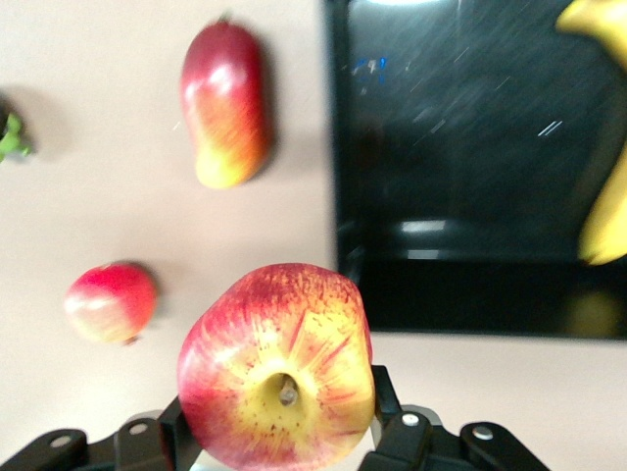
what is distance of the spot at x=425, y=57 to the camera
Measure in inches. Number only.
10.9
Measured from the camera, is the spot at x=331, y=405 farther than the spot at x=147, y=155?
no
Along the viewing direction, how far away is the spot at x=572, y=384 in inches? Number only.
15.1
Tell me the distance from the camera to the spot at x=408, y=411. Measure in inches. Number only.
4.6
